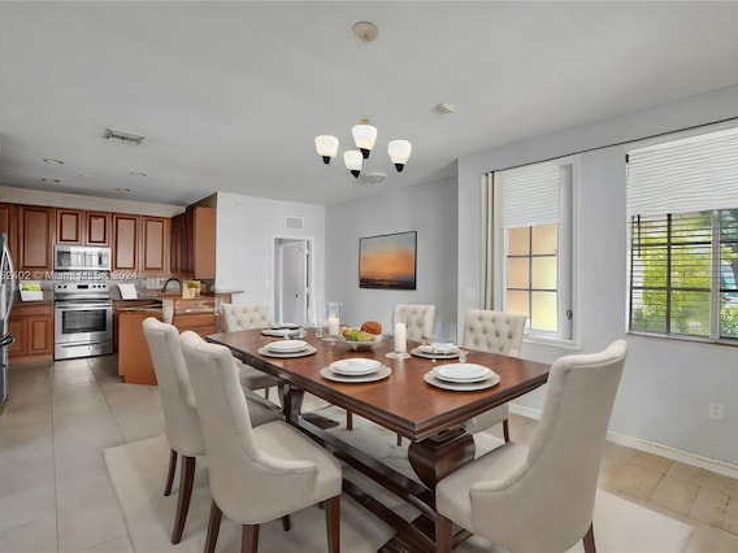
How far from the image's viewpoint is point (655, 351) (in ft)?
8.82

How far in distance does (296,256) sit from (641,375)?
544cm

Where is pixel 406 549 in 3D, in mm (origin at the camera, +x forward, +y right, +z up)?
(1722, 173, -1252)

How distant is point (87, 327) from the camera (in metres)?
5.83

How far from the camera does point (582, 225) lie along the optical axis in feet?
9.97

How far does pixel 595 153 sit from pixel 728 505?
97.6 inches

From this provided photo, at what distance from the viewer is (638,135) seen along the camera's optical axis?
8.94 feet

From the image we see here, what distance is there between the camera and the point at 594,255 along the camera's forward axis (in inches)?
117

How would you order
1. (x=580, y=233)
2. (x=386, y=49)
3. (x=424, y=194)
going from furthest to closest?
(x=424, y=194)
(x=580, y=233)
(x=386, y=49)

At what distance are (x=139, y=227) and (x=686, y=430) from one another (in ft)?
24.2

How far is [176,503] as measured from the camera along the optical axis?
7.18 feet

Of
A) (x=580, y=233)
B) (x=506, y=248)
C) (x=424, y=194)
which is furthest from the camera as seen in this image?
(x=424, y=194)

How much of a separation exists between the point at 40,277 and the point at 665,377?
25.8ft

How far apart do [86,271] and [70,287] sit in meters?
0.31

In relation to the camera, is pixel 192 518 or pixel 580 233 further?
pixel 580 233

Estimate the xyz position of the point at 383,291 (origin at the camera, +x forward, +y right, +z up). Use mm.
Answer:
(5698, 238, -225)

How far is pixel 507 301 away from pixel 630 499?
1.89 metres

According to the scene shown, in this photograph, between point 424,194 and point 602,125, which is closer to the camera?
point 602,125

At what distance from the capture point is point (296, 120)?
3.02 m

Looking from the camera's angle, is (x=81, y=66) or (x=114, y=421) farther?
(x=114, y=421)

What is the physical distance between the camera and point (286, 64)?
2222mm

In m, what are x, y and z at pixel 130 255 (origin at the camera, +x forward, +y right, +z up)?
(6.34, -3.86, 0.35)

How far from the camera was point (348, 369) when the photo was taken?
178 centimetres
